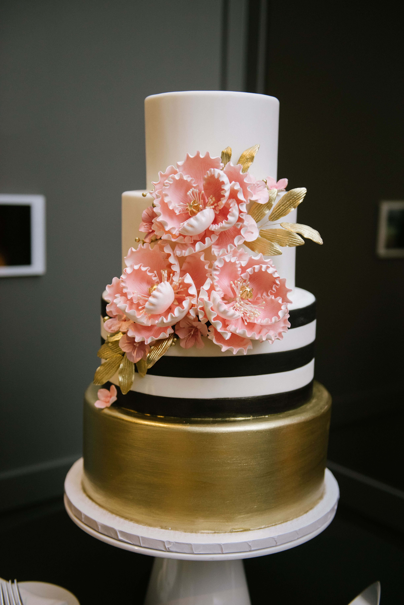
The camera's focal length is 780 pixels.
### How long does the cascading sugar flower arrangement at 201,267 measure from end to end?
About 335 millimetres.

### What distance separates the cascading sugar flower arrangement at 201,267 from the camera?
About 933 millimetres.

